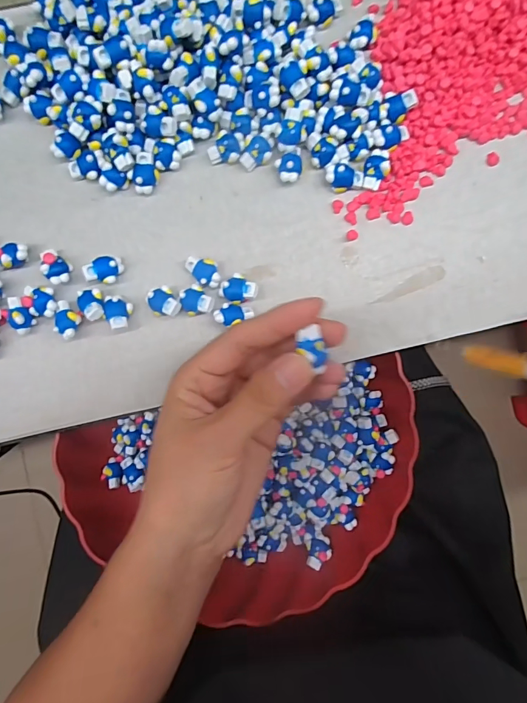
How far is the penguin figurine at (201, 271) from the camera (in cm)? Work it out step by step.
Endpoints: (185, 267), (218, 267)
Real size ≈ 1.9 cm
Size in pixels = 218 - 185 = 33 px
Focal length ≈ 410 px
Depth = focal length · real size / size in pixels = 410 · 1.9 / 33 = 23.6 cm
